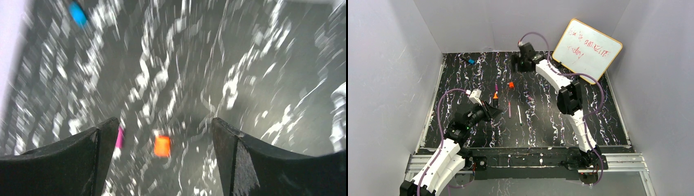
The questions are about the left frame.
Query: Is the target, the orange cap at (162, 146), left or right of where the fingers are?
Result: left
